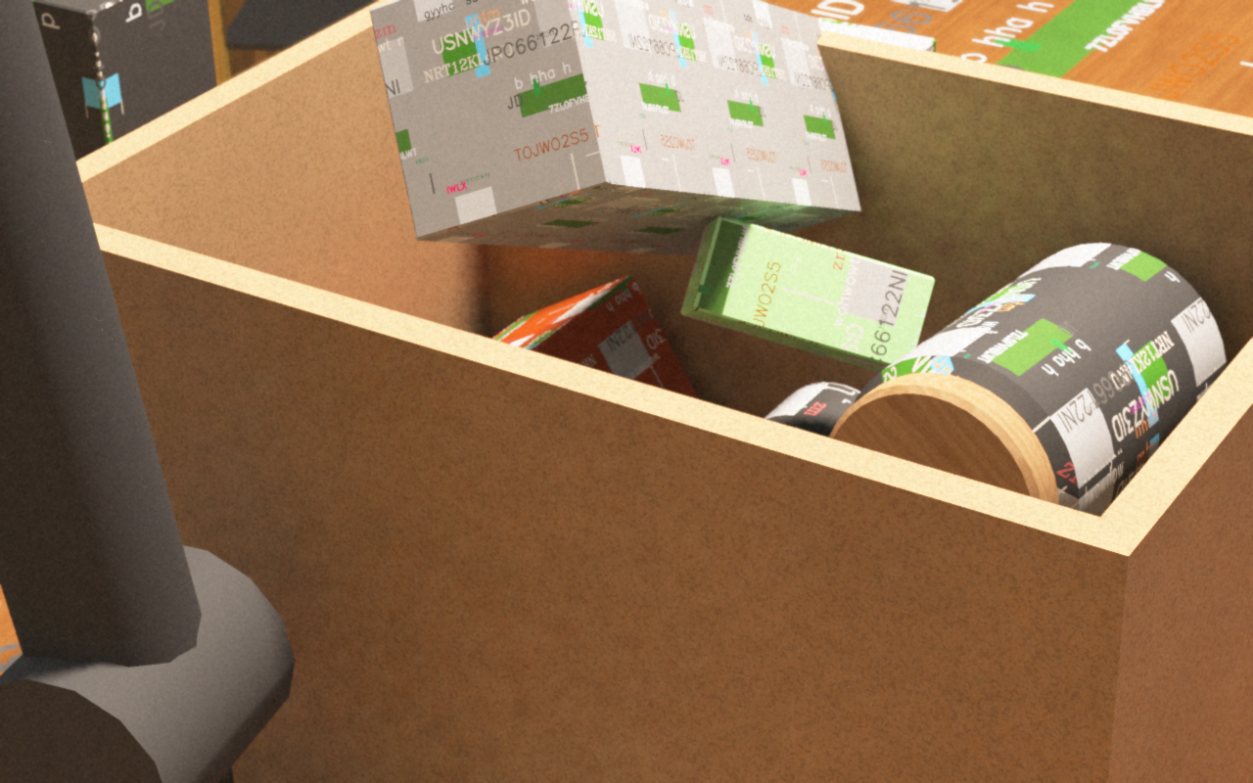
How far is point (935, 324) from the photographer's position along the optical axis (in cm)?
91.5

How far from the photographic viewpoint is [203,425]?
772mm

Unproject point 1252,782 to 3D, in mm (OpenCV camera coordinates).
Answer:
(193, 121, 780)

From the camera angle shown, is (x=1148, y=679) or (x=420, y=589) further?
(x=420, y=589)

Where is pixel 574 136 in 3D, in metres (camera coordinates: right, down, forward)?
(-0.015, -0.072, 0.719)

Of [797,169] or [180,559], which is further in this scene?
[797,169]

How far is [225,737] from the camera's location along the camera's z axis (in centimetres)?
71.6

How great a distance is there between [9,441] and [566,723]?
18.5 cm

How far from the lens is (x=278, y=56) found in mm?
891

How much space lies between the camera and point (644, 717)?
0.72 meters

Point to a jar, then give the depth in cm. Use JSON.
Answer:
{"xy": [1050, 380], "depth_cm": 75.8}

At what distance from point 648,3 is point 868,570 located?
207mm

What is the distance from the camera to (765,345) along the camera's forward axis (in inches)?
37.91

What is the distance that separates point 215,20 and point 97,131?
3.881 ft

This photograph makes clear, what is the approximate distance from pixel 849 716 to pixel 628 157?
6.83 inches

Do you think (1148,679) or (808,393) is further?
(808,393)

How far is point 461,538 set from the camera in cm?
73.2

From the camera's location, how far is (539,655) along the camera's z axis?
0.73 m
